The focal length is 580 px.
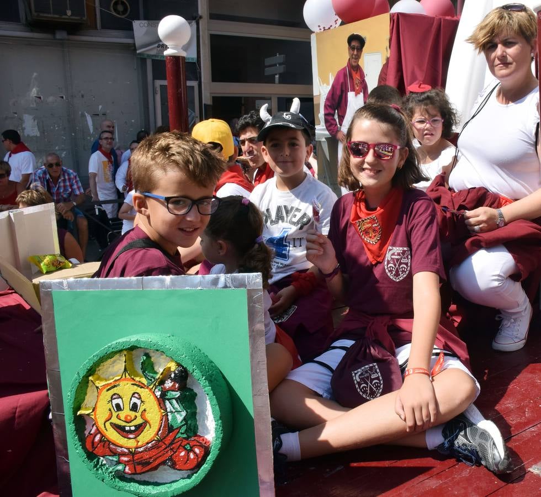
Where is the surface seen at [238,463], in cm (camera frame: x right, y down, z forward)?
(-8, 55, 147)

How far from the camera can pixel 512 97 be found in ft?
8.82

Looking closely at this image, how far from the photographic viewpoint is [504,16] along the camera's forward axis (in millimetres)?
2535

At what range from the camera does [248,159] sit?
3.92 metres

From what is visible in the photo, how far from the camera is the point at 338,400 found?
206 centimetres

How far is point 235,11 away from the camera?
13820 millimetres

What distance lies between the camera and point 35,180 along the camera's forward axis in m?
7.36

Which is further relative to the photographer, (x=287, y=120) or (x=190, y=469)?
(x=287, y=120)

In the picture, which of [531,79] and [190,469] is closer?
[190,469]

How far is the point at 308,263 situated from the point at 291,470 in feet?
3.67

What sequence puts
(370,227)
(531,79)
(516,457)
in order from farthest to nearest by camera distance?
(531,79), (370,227), (516,457)

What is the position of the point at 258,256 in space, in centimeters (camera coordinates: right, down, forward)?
(-5, 3, 221)

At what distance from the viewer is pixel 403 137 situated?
2213 millimetres

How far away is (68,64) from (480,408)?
11.5 metres

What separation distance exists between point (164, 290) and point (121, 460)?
431 mm

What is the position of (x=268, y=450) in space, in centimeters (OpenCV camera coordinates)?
(0, 50, 144)

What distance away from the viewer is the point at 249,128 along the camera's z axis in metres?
3.87

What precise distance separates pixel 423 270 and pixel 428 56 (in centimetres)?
316

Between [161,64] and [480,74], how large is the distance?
9.54 metres

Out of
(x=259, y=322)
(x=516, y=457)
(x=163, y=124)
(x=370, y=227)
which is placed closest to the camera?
(x=259, y=322)

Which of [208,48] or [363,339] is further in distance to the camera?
[208,48]

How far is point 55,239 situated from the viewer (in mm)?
3188

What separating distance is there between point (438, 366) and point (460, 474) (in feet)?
1.24
